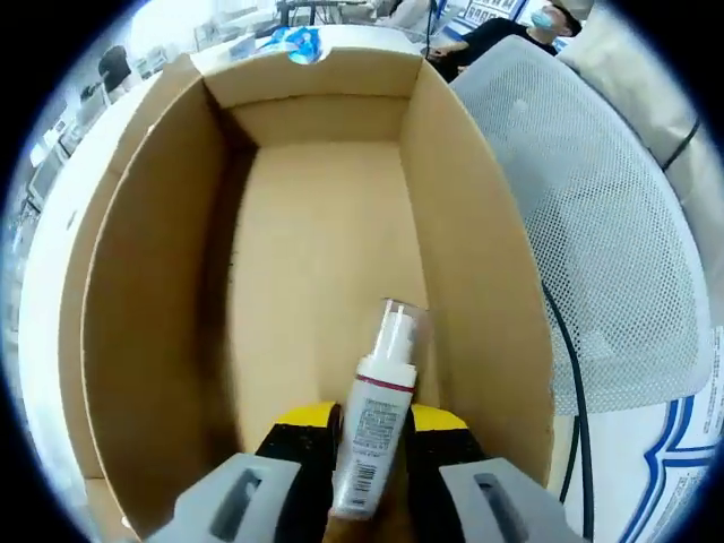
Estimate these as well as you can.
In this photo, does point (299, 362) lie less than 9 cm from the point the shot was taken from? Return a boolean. false
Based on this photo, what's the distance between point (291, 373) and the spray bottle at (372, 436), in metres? ~0.060 m
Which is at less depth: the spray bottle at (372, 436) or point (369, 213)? The spray bottle at (372, 436) is the nearer one.
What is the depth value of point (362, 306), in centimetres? Roughly 14.1 cm.
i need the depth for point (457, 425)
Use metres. 0.087 m.
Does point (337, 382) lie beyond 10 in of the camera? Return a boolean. false
